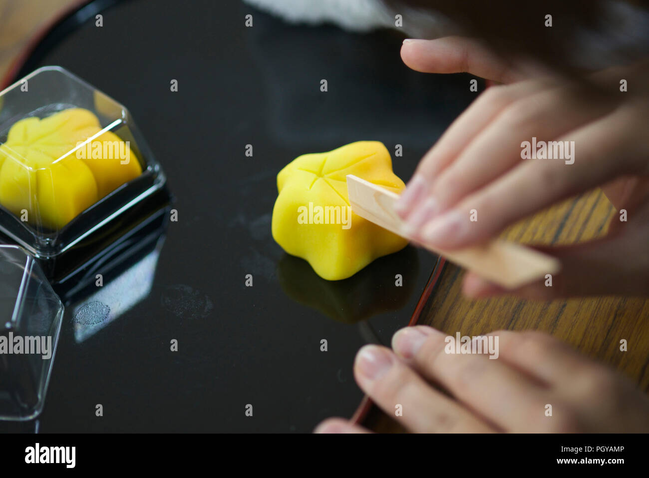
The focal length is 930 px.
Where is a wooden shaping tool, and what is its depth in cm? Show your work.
Pixel: (476, 257)
Edges: (349, 196), (553, 273)
Span in pixels = sqrt((553 - 349)^2 + (273 - 196)^2) = 218 px
Physical span ≈ 7.0 cm
Distance from the camera = focal length * physical span / span in pixels = 930 * 7.0 / 218 = 29.9 cm
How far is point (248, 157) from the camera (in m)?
0.438
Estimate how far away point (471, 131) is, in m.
0.315
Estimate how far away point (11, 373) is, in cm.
36.1
